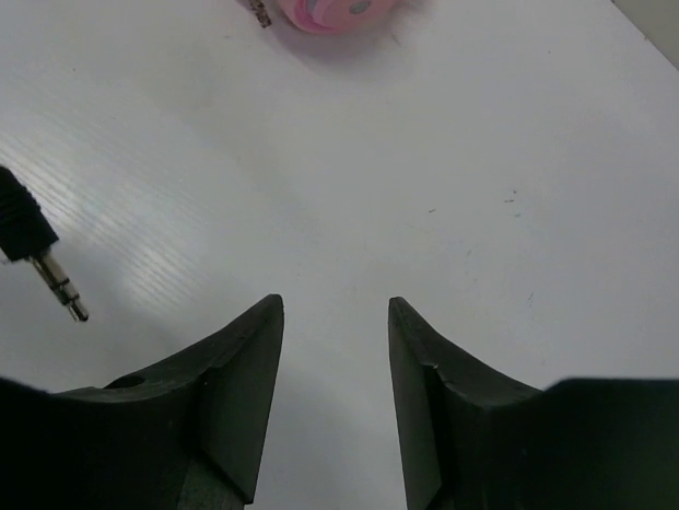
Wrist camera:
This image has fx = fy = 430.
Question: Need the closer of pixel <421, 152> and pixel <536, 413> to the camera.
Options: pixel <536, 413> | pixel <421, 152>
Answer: pixel <536, 413>

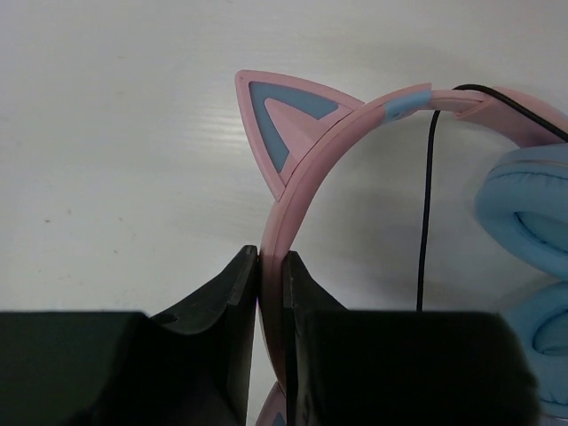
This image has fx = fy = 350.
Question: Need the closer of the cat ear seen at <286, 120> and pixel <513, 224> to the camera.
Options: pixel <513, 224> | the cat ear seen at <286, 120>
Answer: the cat ear seen at <286, 120>

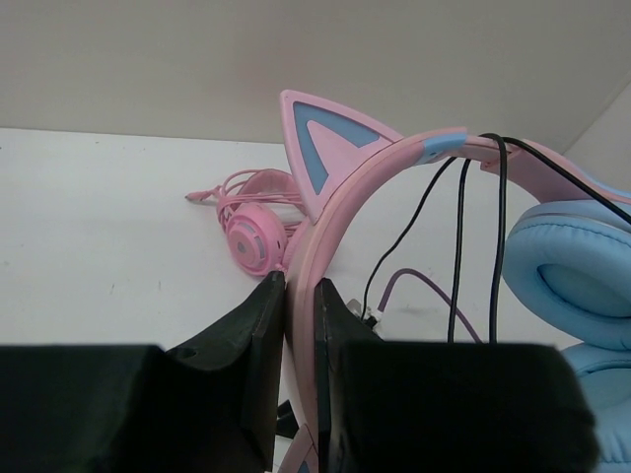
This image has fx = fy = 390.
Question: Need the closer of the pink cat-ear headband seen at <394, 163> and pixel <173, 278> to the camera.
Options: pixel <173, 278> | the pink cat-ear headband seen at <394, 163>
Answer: the pink cat-ear headband seen at <394, 163>

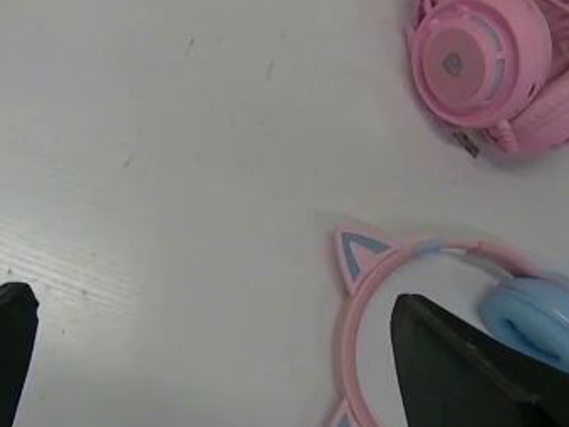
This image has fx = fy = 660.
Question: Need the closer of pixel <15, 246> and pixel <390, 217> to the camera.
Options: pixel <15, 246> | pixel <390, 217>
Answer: pixel <15, 246>

